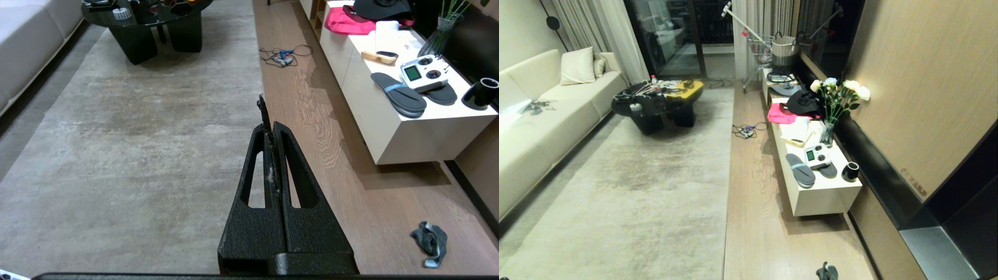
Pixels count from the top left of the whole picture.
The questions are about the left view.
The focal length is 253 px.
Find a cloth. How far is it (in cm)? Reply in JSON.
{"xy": [430, 243], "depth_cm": 99.4}
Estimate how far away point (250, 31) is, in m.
2.212
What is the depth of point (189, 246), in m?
1.052
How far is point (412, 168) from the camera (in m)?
1.269
